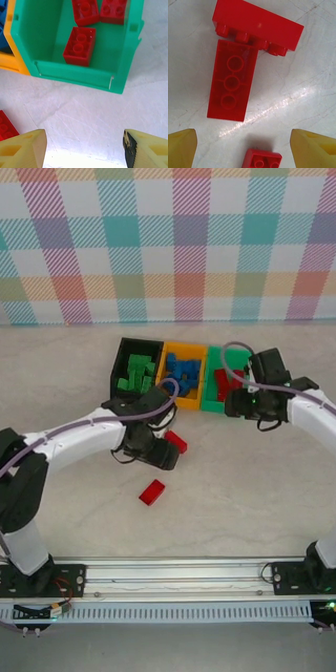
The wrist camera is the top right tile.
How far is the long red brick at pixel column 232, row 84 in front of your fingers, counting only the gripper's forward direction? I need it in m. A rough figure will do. 0.03 metres
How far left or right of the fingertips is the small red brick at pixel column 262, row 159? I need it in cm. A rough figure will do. right: 2 centimetres
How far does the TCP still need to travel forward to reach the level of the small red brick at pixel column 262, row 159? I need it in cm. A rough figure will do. 2 centimetres
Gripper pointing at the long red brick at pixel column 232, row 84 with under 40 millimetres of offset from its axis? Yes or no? yes
